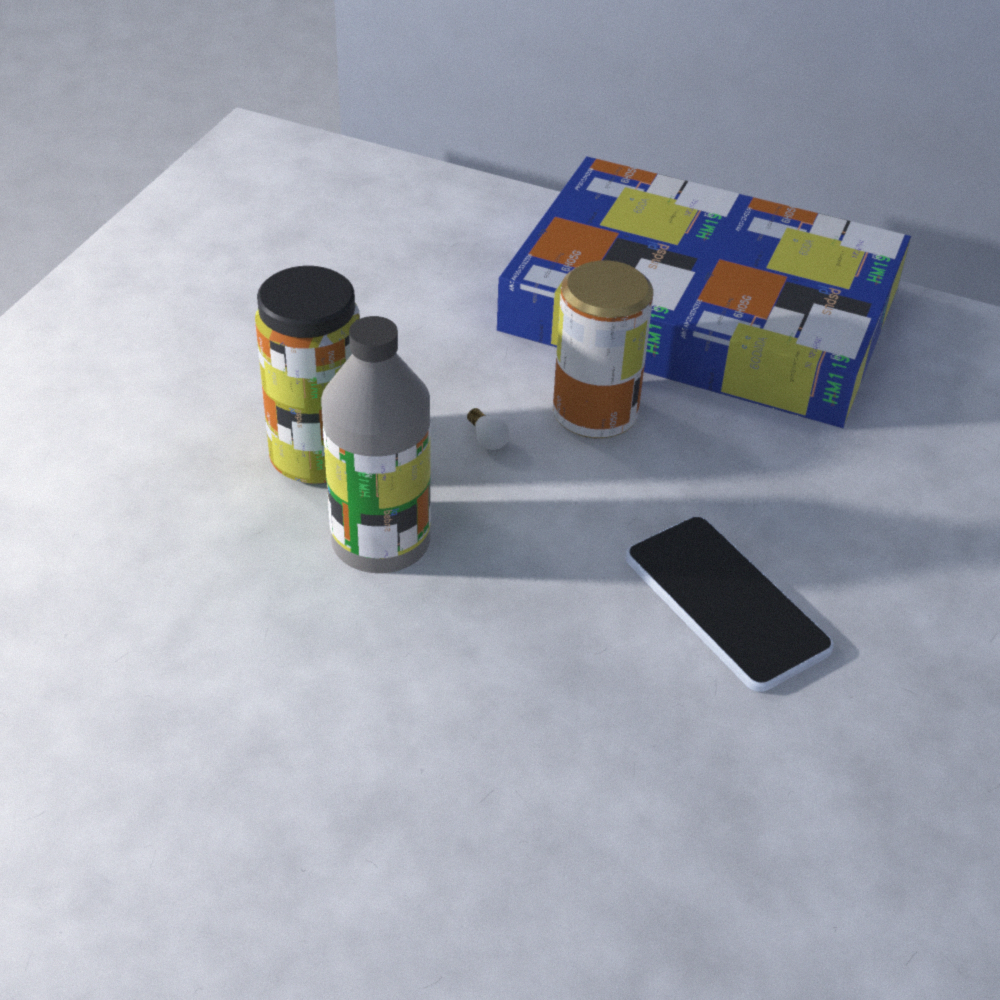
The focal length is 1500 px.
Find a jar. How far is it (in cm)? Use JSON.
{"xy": [301, 361], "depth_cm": 100.5}
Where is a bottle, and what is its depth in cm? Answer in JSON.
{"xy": [377, 453], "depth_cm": 95.2}
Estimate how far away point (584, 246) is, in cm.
122.3
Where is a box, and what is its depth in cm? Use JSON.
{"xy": [719, 285], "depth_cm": 119.0}
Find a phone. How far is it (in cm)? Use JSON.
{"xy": [729, 603], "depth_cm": 100.8}
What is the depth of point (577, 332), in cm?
107.0
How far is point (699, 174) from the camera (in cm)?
157.3
